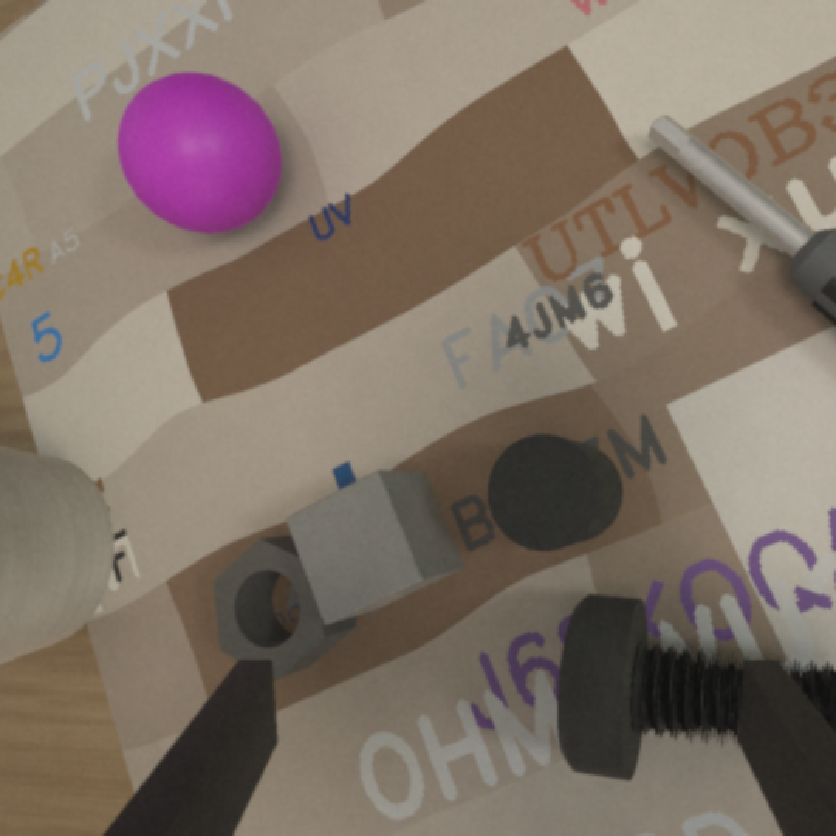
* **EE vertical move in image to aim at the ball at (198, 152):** up
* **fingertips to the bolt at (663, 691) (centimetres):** 5.8
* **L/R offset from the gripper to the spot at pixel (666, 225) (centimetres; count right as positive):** +4.0
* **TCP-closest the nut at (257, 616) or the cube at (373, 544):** cube
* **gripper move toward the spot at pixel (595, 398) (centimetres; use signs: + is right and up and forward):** +2.2, +3.0, +9.1
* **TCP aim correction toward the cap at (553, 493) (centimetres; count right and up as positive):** +1.0, +1.5
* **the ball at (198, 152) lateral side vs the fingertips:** left
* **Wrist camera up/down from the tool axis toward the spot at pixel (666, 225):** up
